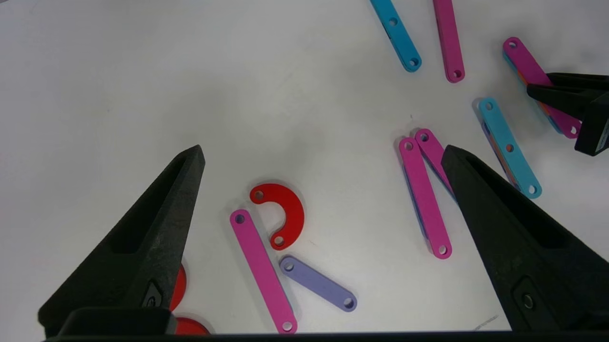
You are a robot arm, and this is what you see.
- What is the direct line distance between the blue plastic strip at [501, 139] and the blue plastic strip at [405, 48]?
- 14.4 cm
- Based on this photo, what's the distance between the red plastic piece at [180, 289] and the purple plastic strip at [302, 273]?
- 12.1 cm
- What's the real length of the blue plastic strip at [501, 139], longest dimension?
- 11.9 cm
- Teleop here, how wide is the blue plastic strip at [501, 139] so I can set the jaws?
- 2.4 cm
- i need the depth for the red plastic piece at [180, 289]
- 29.9 cm
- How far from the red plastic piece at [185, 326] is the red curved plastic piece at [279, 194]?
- 15.5 cm
